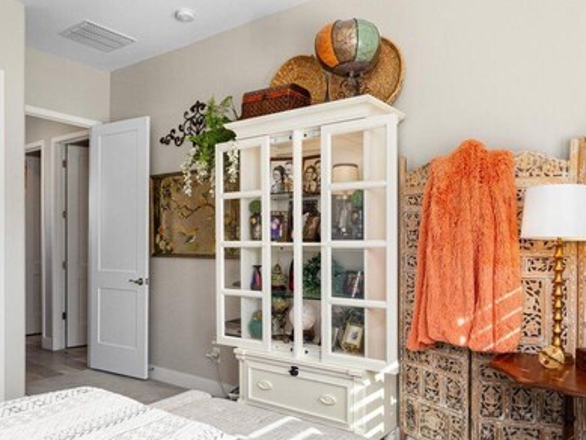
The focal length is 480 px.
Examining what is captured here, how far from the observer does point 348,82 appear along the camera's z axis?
2.88 m

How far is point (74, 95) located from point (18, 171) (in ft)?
3.92

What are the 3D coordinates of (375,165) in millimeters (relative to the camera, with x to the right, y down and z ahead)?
(455, -294, 2593)

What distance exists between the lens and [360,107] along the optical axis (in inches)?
102

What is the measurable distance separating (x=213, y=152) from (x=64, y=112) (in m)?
1.79

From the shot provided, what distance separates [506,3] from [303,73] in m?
1.32

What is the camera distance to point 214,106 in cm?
349

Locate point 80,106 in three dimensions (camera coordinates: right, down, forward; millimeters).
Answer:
(-1898, -1008, 4511)

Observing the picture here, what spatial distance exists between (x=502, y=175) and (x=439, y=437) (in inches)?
55.4

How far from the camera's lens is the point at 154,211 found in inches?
167

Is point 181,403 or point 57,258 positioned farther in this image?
point 57,258

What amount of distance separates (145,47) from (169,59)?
203 millimetres

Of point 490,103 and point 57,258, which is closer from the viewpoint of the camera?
point 490,103

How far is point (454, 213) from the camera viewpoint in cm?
234

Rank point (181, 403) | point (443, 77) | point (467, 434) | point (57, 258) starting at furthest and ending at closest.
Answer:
point (57, 258) > point (443, 77) > point (467, 434) > point (181, 403)

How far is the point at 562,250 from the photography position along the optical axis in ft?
7.00

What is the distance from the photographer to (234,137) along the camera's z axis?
3.41 metres

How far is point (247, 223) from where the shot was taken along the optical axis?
3136 mm

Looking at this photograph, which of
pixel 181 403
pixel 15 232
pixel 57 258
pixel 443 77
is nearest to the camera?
pixel 181 403

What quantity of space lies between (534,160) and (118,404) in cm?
208

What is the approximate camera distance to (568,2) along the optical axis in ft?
7.65

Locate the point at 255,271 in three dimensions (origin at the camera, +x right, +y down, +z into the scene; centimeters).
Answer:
(-24, 34, 309)

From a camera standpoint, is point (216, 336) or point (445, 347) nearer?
point (445, 347)
